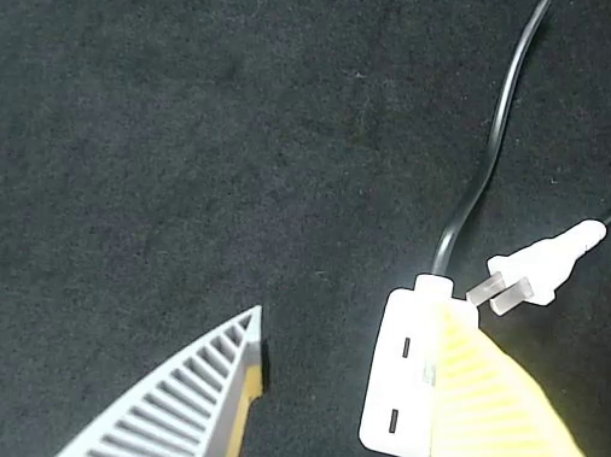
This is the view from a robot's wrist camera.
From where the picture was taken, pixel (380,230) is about 8 inches away.
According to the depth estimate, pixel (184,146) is 8 inches from the camera.
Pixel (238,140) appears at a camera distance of 8 inches.
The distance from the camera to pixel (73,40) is 9 inches.
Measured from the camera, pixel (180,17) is 9 inches away.
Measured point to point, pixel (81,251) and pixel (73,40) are 4 inches apart.
